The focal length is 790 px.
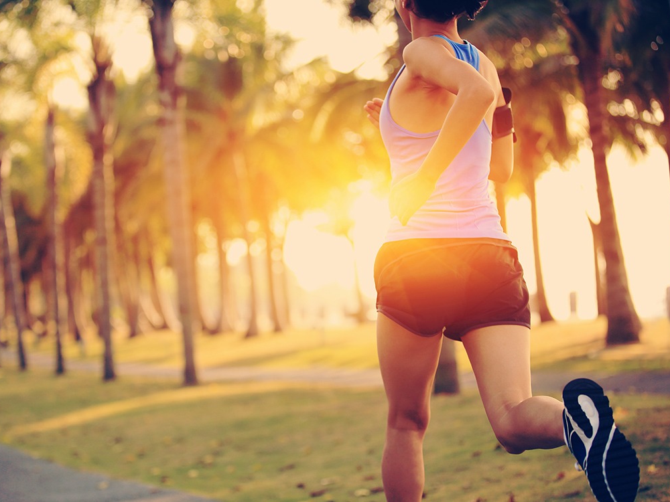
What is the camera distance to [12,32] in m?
18.9

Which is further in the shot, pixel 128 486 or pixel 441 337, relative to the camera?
pixel 128 486

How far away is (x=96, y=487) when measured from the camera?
638 cm

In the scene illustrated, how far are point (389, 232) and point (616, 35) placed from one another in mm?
15578

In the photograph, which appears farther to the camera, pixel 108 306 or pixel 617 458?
pixel 108 306

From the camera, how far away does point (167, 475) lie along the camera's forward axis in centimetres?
727

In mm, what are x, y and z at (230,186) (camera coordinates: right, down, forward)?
(-5010, -3090, 37906)

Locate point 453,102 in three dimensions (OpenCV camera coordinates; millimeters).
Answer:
(387, -485, 2582)

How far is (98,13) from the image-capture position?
15.4 m

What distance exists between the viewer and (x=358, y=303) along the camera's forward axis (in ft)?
126

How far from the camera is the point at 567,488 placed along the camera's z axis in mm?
4762

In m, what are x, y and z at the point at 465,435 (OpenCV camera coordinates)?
(1.20, 1.69, 7.28)

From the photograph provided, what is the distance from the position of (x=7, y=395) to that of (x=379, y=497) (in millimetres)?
13747

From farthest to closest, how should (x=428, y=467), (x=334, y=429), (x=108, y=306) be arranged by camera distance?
(x=108, y=306) > (x=334, y=429) > (x=428, y=467)

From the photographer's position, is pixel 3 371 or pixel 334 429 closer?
pixel 334 429

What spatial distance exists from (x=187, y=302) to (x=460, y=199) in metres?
14.4

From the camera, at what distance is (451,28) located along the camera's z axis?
274 cm

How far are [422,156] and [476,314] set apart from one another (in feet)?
1.85

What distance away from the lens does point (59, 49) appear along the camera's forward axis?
18734mm

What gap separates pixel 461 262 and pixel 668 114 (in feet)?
63.6

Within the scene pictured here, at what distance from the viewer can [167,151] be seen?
15922 mm

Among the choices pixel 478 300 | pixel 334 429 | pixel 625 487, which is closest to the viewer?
pixel 625 487

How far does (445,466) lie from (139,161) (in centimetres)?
3471
